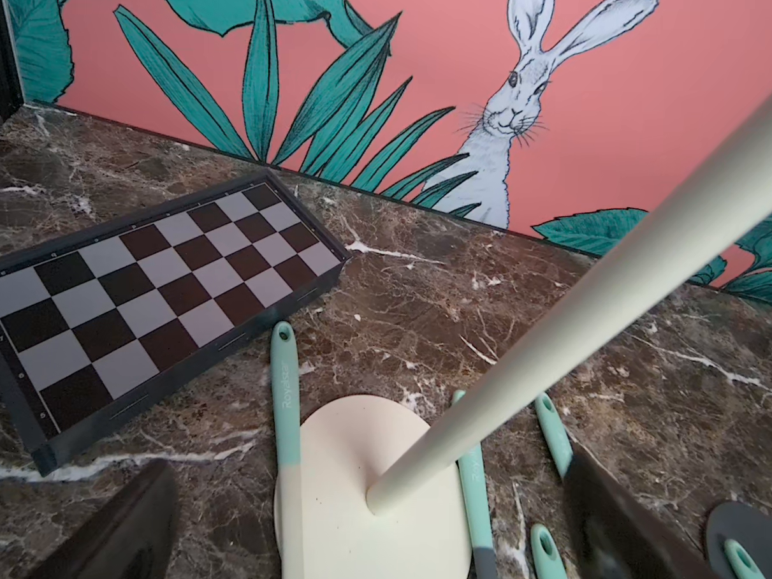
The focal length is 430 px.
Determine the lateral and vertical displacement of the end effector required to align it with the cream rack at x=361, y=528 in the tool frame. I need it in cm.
Left: 0.3 centimeters, down: 19.1 centimeters.
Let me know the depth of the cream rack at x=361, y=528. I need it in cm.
~27.4 centimeters.
